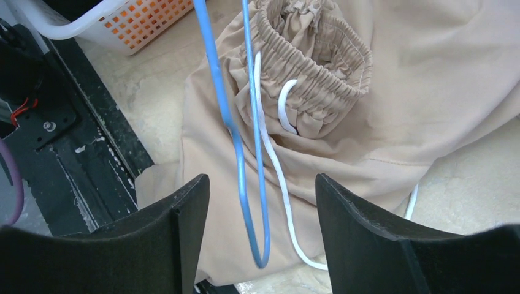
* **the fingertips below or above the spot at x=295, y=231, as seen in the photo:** Above
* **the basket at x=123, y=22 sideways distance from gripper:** Left 157 mm
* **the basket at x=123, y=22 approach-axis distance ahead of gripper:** 216 mm
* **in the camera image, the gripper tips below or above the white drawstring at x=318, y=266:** Above
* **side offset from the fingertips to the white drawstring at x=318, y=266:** Right 56 mm
